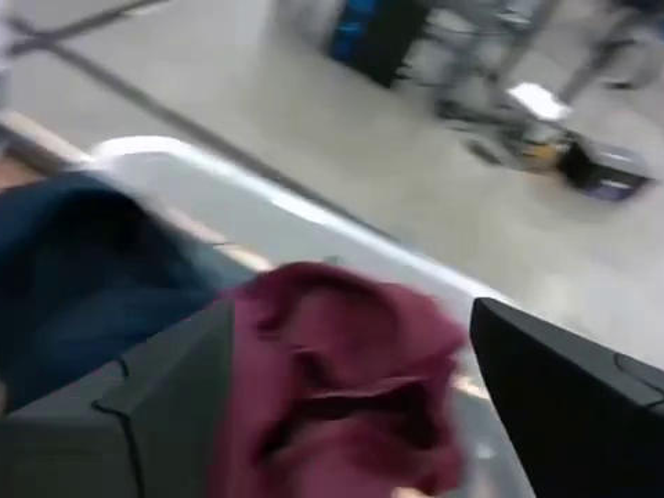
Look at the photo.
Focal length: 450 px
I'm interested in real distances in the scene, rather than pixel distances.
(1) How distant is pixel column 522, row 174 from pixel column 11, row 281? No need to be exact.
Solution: approx. 9 feet
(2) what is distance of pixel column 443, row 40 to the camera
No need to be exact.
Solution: approx. 9 feet
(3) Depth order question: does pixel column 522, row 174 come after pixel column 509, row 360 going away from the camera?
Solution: yep
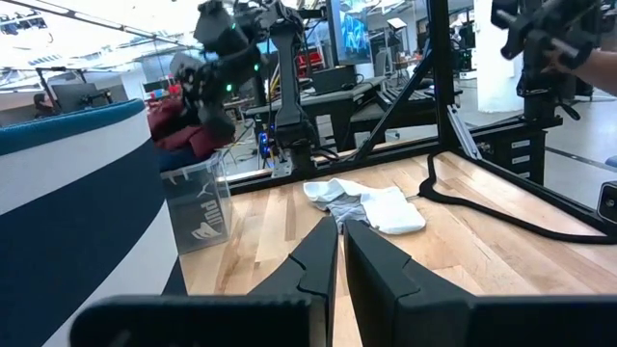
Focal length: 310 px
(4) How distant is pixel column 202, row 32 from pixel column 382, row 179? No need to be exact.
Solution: approx. 2 feet
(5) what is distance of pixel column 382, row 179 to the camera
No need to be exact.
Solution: approx. 3 feet
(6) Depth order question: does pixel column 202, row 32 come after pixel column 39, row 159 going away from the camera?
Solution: yep
